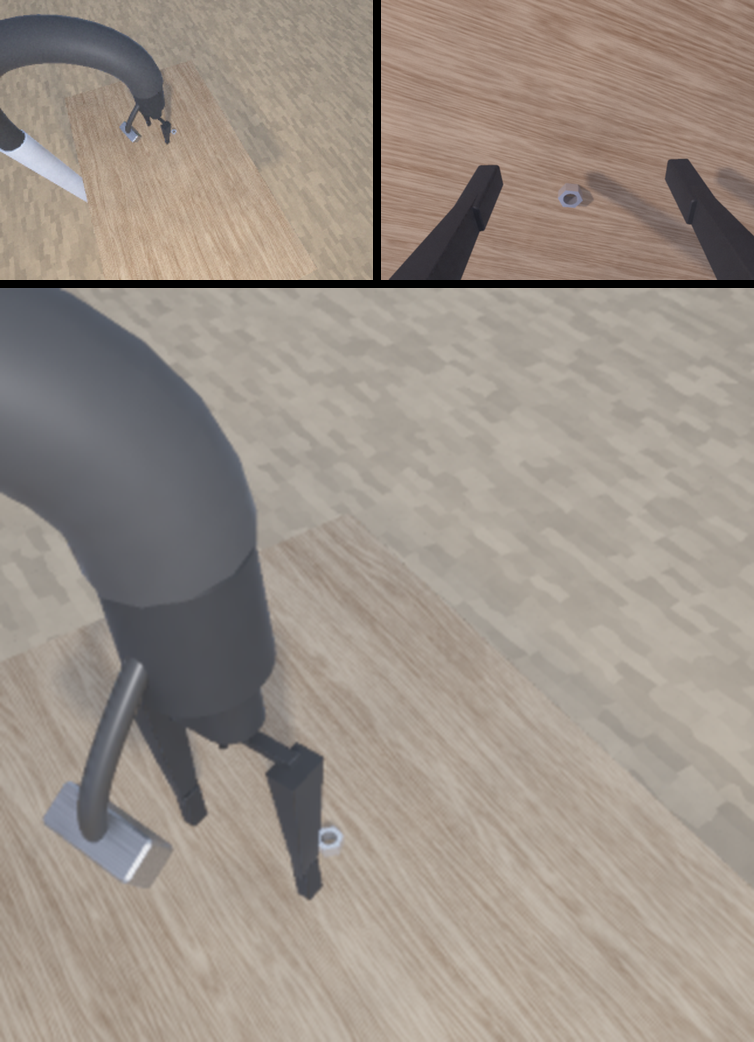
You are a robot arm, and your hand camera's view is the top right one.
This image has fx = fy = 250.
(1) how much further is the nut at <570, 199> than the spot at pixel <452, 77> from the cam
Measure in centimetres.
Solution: 4.2
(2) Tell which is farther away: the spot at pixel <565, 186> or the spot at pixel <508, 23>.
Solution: spot at pixel <565, 186>
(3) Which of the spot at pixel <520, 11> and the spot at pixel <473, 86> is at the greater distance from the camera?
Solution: spot at pixel <473, 86>
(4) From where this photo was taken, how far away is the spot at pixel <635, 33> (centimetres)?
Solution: 13.8
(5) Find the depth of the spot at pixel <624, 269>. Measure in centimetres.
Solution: 24.4
